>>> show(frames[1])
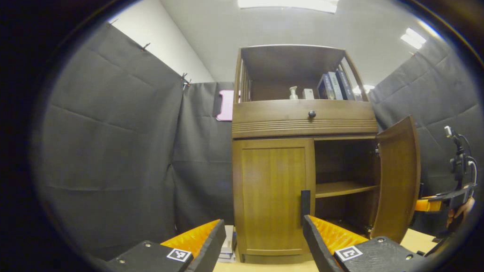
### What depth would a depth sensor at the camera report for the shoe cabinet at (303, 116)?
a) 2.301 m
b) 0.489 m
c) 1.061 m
b)

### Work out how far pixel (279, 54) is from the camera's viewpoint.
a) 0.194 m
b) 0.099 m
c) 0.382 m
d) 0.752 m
d)

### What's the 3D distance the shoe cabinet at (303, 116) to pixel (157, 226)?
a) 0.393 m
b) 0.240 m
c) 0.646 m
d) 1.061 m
d)

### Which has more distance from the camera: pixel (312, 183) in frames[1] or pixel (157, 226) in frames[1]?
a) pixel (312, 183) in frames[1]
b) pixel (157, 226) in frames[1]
b)

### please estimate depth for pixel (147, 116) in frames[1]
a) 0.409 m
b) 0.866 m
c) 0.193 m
b)

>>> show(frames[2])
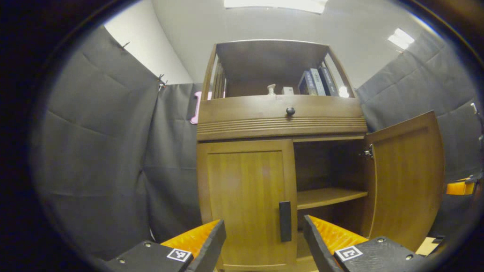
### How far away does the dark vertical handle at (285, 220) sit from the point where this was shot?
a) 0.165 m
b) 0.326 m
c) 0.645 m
b)

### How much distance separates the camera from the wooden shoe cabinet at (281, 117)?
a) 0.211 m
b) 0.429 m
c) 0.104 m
b)

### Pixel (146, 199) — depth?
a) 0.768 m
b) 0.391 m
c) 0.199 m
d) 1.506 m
a)

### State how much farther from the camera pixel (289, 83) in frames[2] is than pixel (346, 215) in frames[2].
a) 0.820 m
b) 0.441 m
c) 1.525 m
b)

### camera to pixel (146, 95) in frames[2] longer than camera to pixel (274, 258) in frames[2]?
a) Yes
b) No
a)

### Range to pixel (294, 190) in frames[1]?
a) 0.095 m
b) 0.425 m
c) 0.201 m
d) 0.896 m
b)

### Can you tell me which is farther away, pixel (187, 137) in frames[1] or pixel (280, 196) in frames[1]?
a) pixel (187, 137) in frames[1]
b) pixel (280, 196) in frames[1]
a)

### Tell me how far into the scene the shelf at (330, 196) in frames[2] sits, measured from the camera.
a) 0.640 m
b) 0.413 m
b)

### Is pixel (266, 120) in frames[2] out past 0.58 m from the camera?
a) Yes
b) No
b)

